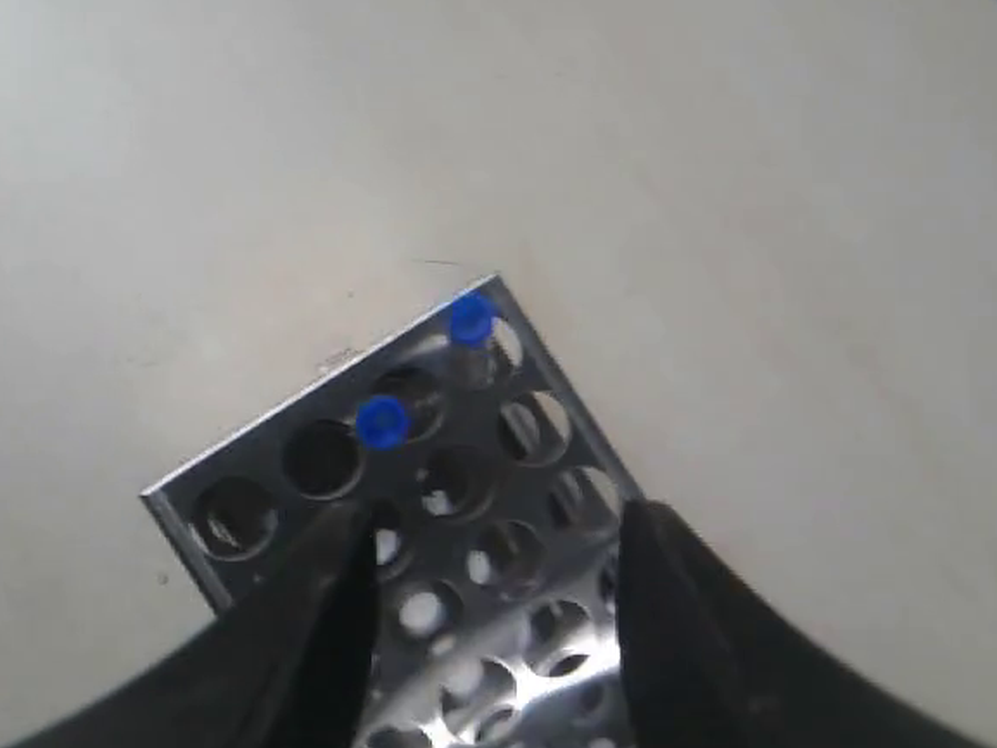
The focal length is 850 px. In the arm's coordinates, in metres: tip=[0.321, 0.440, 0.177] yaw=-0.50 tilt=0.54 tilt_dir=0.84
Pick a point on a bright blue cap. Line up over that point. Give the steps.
Bright blue cap: at (382, 422)
Spot straight below the gripper: (439, 521)
Gap right in the image ≈ -0.017 m
Gap up in the image ≈ 0.024 m
Image right, in the arm's axes = (cos(yaw), sin(yaw)) = (cos(-0.50), sin(-0.50)) = (0.878, -0.479)
Image up, in the arm's axes = (-sin(yaw), cos(yaw)) = (0.479, 0.878)
Move = gap right × image right + gap up × image up = -0.017 × (0.878, -0.479) + 0.024 × (0.479, 0.878) = (-0.003, 0.029) m
Goal = tip + move = (0.321, 0.440) + (-0.003, 0.029) = (0.318, 0.469) m
Length of the move = √((-0.003)² + 0.029²) = 0.029 m
Already lined up (within 0.02 m)? 0.029 ≥ 0.02, so no
